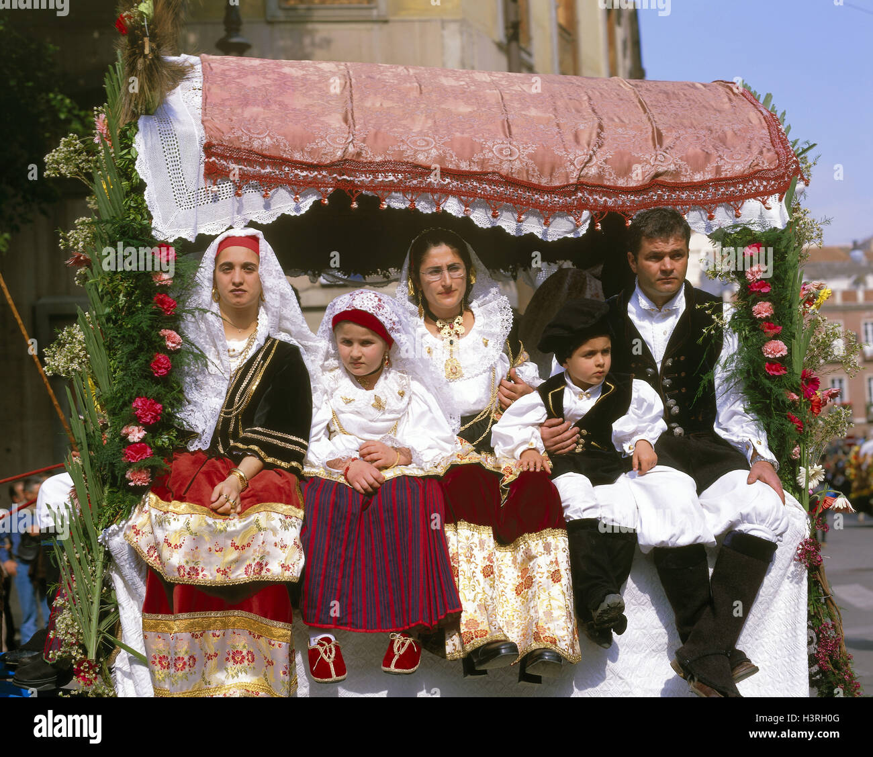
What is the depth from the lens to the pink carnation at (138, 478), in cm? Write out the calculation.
Opposite edges: (125, 477), (150, 477)
Real size across the line of sight ≈ 11.7 cm
Apparent size = 150 − 125 = 25 px
Focal length ≈ 980 px
Distance from the camera = focal length × real size / apparent size = 980 × 11.7 / 25 = 458.6 cm
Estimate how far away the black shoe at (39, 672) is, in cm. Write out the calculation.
Opposite edges: (13, 675), (72, 674)
Real size across the line of sight ≈ 29.6 cm
Apparent size = √((72 − 13)² + (675 − 674)²) = 59 px
Distance from the camera = focal length × real size / apparent size = 980 × 29.6 / 59 = 491.7 cm
